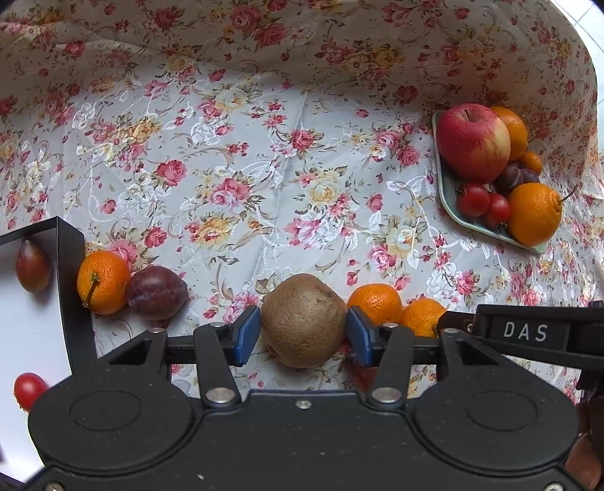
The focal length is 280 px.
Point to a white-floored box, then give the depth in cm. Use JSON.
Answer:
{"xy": [70, 287], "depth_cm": 13.3}

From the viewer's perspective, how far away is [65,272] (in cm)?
13.0

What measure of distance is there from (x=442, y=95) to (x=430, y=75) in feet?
0.109

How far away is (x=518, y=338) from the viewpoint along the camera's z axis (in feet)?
0.256

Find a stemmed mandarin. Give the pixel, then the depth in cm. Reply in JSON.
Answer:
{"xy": [103, 281], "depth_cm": 14.0}

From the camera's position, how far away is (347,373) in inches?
7.13

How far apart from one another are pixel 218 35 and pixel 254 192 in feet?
0.531

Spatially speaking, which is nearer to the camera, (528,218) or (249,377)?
(249,377)

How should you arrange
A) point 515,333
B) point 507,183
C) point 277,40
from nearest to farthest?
point 515,333
point 277,40
point 507,183

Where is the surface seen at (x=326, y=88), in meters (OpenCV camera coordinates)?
(0.021, -0.156, 0.248)

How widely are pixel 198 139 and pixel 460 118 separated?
230 millimetres

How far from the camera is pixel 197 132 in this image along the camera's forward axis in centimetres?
21.1

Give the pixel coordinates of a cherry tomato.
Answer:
(28,389)

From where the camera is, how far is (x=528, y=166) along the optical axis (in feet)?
0.858

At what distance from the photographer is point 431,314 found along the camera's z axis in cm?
17.4

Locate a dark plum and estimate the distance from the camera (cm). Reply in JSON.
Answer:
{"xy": [157, 292], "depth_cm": 14.9}

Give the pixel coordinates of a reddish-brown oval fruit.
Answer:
(33, 265)

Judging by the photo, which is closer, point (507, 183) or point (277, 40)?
point (277, 40)

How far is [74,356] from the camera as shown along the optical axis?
0.384 ft

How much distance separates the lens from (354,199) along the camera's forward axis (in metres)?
0.219

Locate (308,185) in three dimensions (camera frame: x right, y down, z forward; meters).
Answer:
(0.003, -0.047, 0.215)

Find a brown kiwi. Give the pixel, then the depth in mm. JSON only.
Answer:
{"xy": [303, 320], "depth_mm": 139}

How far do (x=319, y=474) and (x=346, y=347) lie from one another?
0.504 feet
